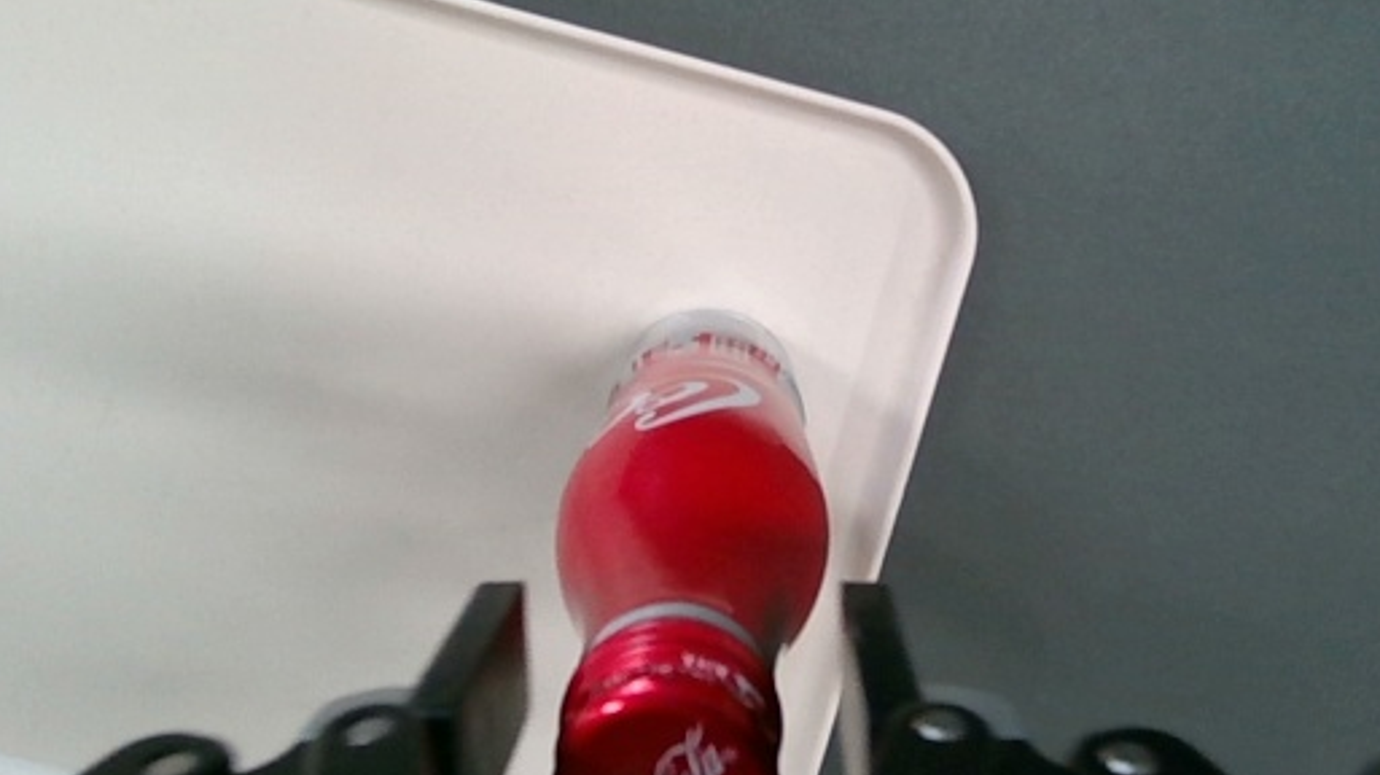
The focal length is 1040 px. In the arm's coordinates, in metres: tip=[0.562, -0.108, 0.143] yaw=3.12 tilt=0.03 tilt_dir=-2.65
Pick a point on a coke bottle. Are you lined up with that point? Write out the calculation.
Coke bottle: pixel (681, 641)
Spot straight below the gripper: (668, 634)
Offset right in the picture ≈ 0.003 m
Offset up in the picture ≈ 0.007 m
Picture right, in the arm's axes = (cos(yaw), sin(yaw)) = (cos(3.12), sin(3.12)) = (-1.000, 0.022)
Picture up, in the arm's axes = (-sin(yaw), cos(yaw)) = (-0.022, -1.000)
Move = offset right × picture right + offset up × picture up = 0.003 × (-1.000, 0.022) + 0.007 × (-0.022, -1.000) = (-0.003, -0.007) m
Goal = tip + move = (0.562, -0.108) + (-0.003, -0.007) = (0.559, -0.115) m
Length of the move = √((-0.003)² + (-0.007)²) = 0.008 m
Lined up (within 0.02 m)? 0.008 < 0.02, so yes
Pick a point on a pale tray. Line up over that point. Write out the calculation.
Pale tray: pixel (264, 308)
Spot straight below the gripper: (668, 634)
Offset right in the picture ≈ -0.119 m
Offset up in the picture ≈ 0.032 m
Picture right, in the arm's axes = (cos(yaw), sin(yaw)) = (cos(3.12), sin(3.12)) = (-1.000, 0.022)
Picture up, in the arm's axes = (-sin(yaw), cos(yaw)) = (-0.022, -1.000)
Move = offset right × picture right + offset up × picture up = -0.119 × (-1.000, 0.022) + 0.032 × (-0.022, -1.000) = (0.118, -0.035) m
Goal = tip + move = (0.562, -0.108) + (0.118, -0.035) = (0.680, -0.143) m
Length of the move = √(0.118² + (-0.035)²) = 0.123 m
Already lined up (within 0.02 m)? 0.123 ≥ 0.02, so no
